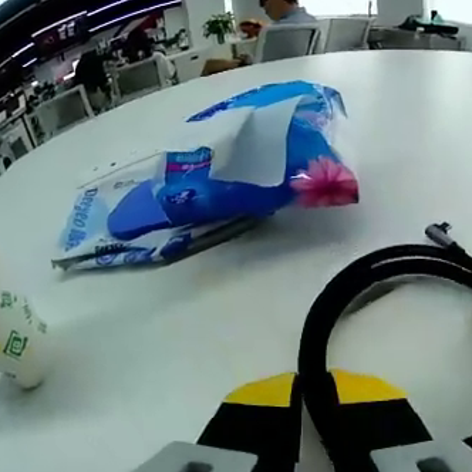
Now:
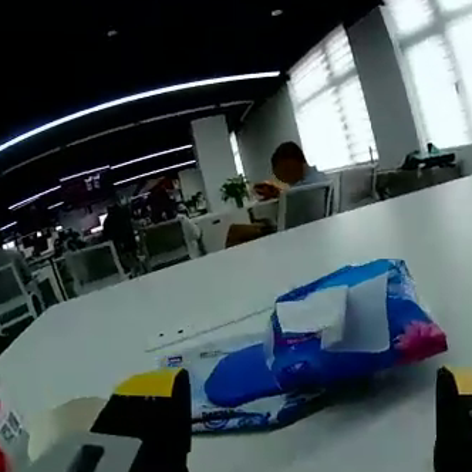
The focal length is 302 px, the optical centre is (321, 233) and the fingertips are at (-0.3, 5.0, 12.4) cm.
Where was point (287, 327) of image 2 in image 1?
[182, 149]
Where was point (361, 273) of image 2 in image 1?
[274, 94]
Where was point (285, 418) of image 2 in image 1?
[169, 255]
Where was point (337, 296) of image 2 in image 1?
[238, 116]
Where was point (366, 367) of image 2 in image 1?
[255, 203]
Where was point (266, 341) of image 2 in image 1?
[159, 165]
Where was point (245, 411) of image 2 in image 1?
[134, 245]
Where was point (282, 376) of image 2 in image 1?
[166, 205]
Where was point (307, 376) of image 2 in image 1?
[193, 207]
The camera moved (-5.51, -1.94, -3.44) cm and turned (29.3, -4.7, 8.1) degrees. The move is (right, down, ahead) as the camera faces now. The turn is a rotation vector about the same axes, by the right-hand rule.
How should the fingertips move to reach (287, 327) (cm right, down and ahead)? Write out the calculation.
Same point in image 1: (182, 149)
Lens distortion: too large to triangulate
Estimated depth ≈ 20.0 cm
Right of the camera ≈ -2.4 cm
Down from the camera ≈ 6.5 cm
From the fingertips = (right, down, depth) - fingertips = (-2.4, 6.5, 20.0) - (-0.3, 5.0, 12.4) = (-2.1, 1.5, 7.6) cm
Between the fingers? no
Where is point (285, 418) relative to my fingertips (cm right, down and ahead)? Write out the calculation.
Same point in image 1: (169, 255)
Lens distortion: too large to triangulate
Estimated depth ≈ 20.5 cm
Right of the camera ≈ -2.9 cm
Down from the camera ≈ 14.6 cm
From the fingertips = (right, down, depth) - fingertips = (-2.9, 14.6, 20.5) - (-0.3, 5.0, 12.4) = (-2.6, 9.6, 8.1) cm
Between the fingers? no
